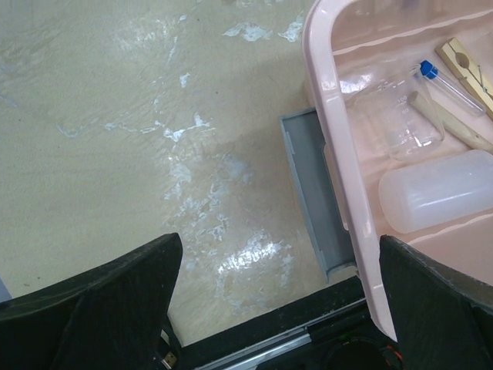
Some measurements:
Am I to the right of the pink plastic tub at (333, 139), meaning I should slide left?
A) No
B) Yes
A
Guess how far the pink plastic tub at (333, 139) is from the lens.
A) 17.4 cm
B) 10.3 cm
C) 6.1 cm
A
